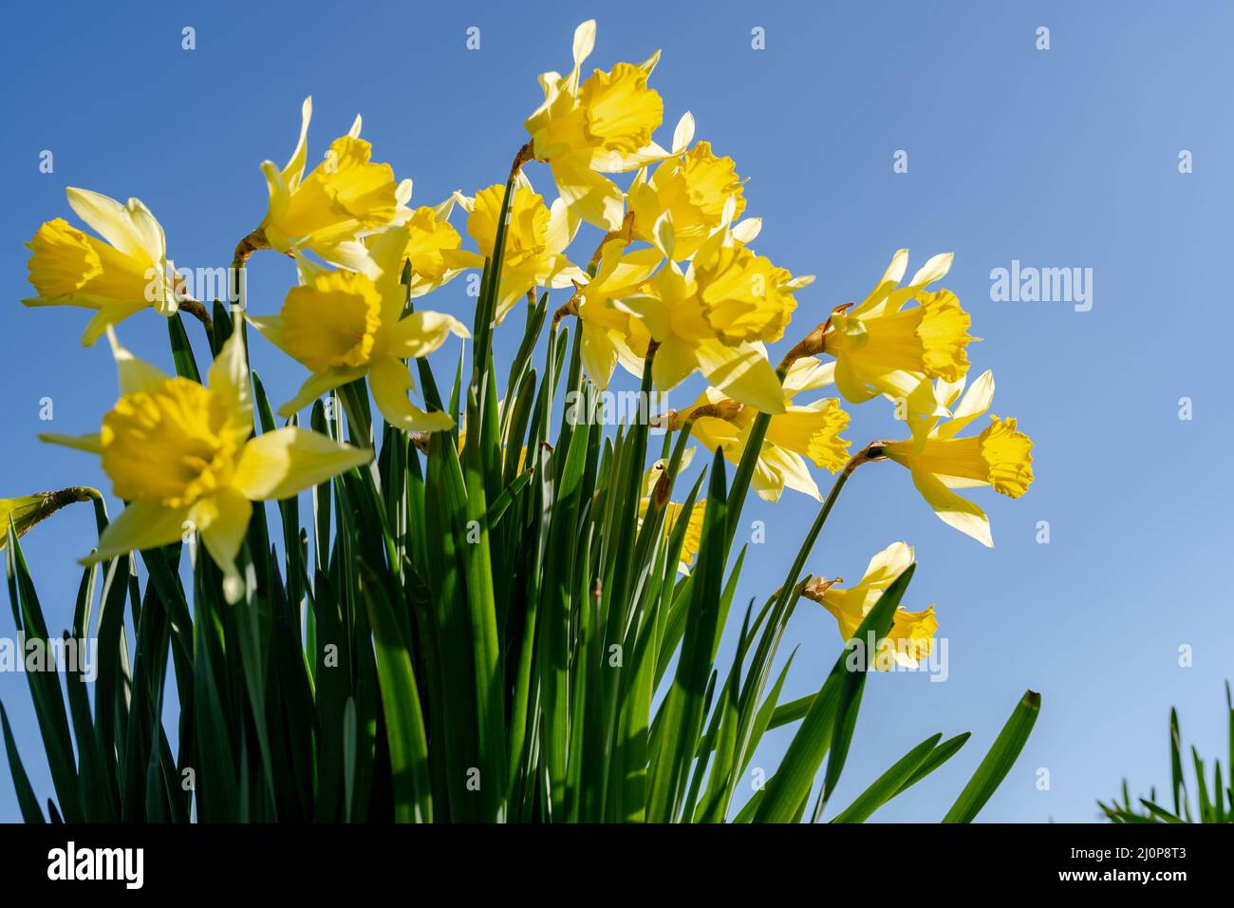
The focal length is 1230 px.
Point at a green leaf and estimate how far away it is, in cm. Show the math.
Pixel: (400, 708)
Opposite edges: (365, 565), (420, 822)
Apparent size = sqrt((420 - 365)**2 + (822 - 565)**2) = 263 px
Physical size ~ 8.3 cm
Depth = focal length * physical size / apparent size = 1230 * 8.3 / 263 = 38.8 cm
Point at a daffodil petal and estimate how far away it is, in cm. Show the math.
Pixel: (291, 463)
Opposite edges: (234, 475), (370, 450)
Apparent size = sqrt((370 - 234)**2 + (475 - 450)**2) = 138 px
Physical size ~ 3.8 cm
Depth = focal length * physical size / apparent size = 1230 * 3.8 / 138 = 33.9 cm
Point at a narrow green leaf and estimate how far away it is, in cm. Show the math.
Pixel: (998, 760)
Opposite edges: (957, 822), (1039, 694)
Apparent size = sqrt((1039 - 957)**2 + (822 - 694)**2) = 152 px
Physical size ~ 5.7 cm
Depth = focal length * physical size / apparent size = 1230 * 5.7 / 152 = 46.1 cm
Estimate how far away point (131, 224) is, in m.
0.41
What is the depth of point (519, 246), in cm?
47.0
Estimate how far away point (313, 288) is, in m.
0.38
